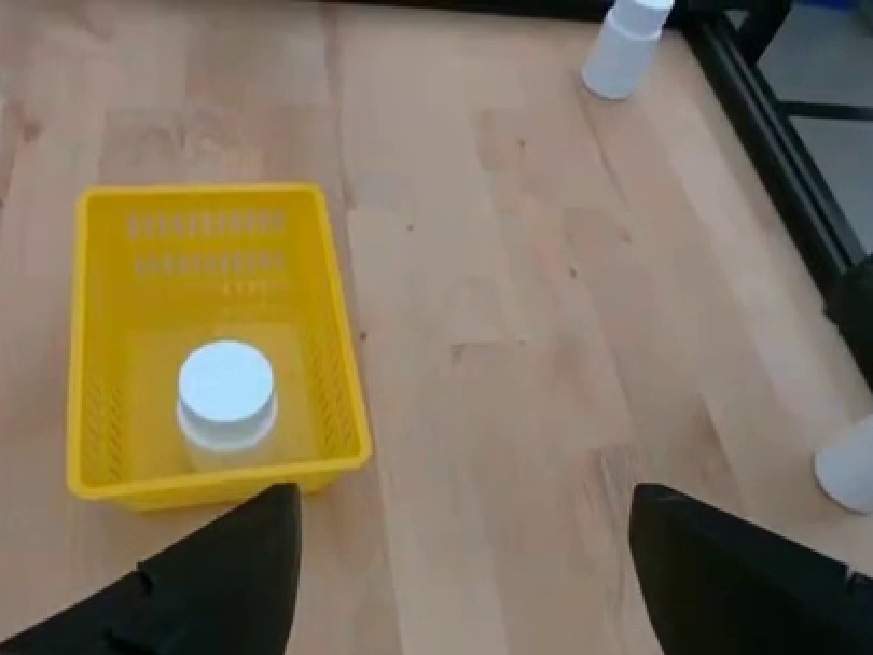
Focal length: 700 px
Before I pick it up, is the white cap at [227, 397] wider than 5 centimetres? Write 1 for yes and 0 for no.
0
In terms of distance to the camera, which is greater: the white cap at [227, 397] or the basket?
The basket.
